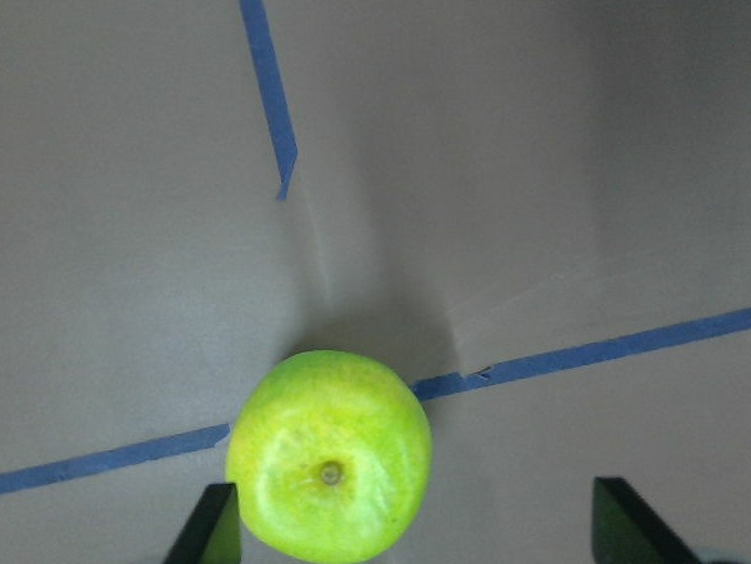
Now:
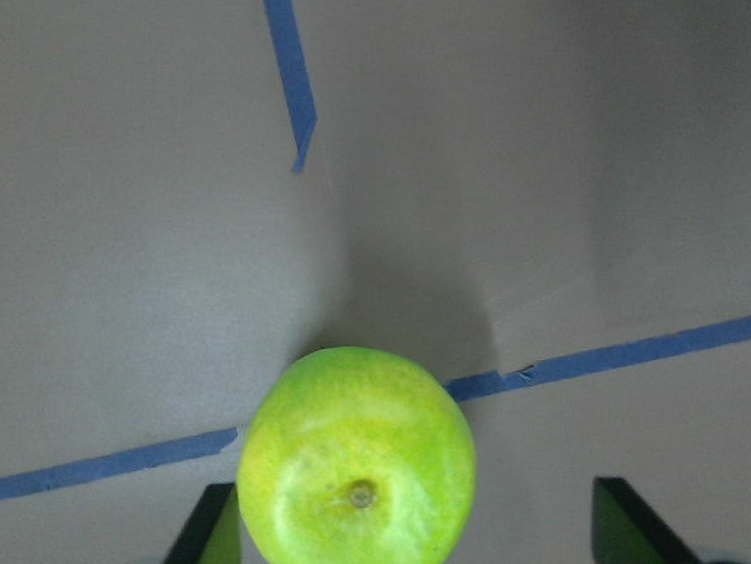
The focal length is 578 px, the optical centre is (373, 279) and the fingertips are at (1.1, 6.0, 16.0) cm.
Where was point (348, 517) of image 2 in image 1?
[319, 492]
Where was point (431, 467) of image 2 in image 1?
[389, 448]
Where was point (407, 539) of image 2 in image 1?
[370, 512]
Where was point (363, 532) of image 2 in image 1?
[332, 505]
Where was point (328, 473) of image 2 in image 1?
[301, 454]
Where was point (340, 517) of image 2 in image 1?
[312, 492]
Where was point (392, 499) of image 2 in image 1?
[357, 477]
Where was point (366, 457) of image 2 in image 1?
[333, 440]
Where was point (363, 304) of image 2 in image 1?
[339, 314]
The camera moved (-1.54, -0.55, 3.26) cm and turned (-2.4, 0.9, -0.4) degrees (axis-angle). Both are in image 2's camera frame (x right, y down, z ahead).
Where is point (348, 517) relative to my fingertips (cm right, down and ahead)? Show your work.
In image 1: (319, 492)
Lens distortion: small
With the camera's turn undone = (319, 492) rotated by (2.4, -0.9, 0.4) degrees = (309, 465)
Parallax in y = 465 - 517 = -52 px
Pixels from centre = 465 - 279 = 186 px
Depth = (focal length × move down - pixels from centre × move ahead) / parallax = (578 × (-0.55) - 186 × 3.26) / (-52) = (-317.9 - 606.36) / (-52) = -924.26 / (-52) = 17.8 cm
Right of the camera = (x - centre x) × depth / focal length = (348 - 373) × 17.8 / 578 = -0.8 cm
Down from the camera = (y - centre y) × depth / focal length = (517 - 279) × 17.8 / 578 = 7.3 cm
From the fingertips = (right, down, depth) - fingertips = (-0.8, 7.3, 17.8) - (1.1, 6.0, 16.0) = (-1.9, 1.3, 1.8) cm
Between the fingers? no
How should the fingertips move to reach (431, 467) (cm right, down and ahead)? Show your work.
In image 1: (389, 448)
Lens distortion: small
With the camera's turn undone = (389, 448) rotated by (2.4, -0.9, 0.4) degrees = (379, 422)
Parallax in x = 379 - 431 = -52 px
Pixels from centre = 379 - 373 = 6 px
Depth = (focal length × move right - pixels from centre × move ahead) / parallax = (578 × (-1.54) - 6 × 3.26) / (-52) = (-890.12 - 19.56) / (-52) = -909.68 / (-52) = 17.5 cm
Right of the camera = (x - centre x) × depth / focal length = (431 - 373) × 17.5 / 578 = 1.8 cm
Down from the camera = (y - centre y) × depth / focal length = (467 - 279) × 17.5 / 578 = 5.7 cm
From the fingertips = (right, down, depth) - fingertips = (1.8, 5.7, 17.5) - (1.1, 6.0, 16.0) = (0.7, -0.3, 1.5) cm
Between the fingers? no
